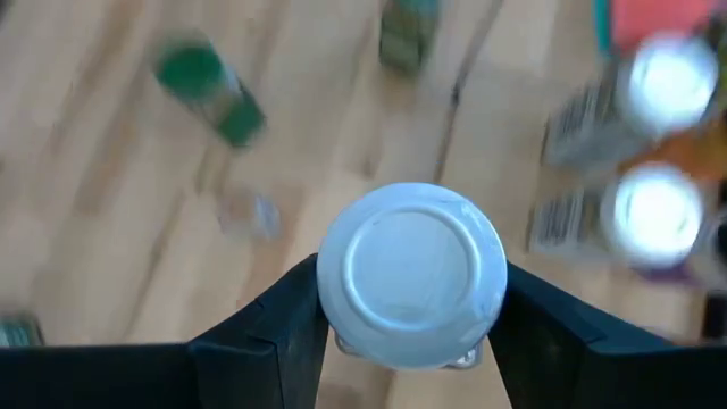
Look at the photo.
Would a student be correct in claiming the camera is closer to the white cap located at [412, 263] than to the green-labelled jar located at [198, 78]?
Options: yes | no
yes
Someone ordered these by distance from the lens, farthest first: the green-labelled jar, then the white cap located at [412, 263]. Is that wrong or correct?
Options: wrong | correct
correct
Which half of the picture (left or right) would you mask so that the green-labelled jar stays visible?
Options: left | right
right
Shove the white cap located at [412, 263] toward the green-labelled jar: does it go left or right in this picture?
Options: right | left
left
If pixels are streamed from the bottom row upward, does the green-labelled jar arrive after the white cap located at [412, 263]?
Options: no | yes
yes
